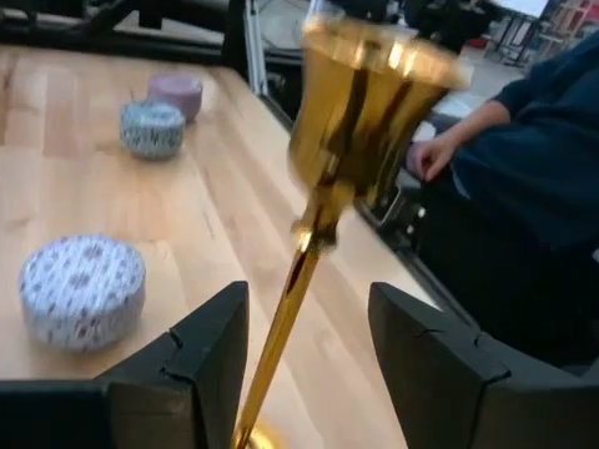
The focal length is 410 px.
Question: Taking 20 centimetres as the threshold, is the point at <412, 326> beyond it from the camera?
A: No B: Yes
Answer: A

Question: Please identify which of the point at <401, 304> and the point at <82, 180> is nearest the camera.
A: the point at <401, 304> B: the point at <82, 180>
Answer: A

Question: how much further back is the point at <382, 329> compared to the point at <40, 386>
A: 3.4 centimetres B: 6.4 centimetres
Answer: B

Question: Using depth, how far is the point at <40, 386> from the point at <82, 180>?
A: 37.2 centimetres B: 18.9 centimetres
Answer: A

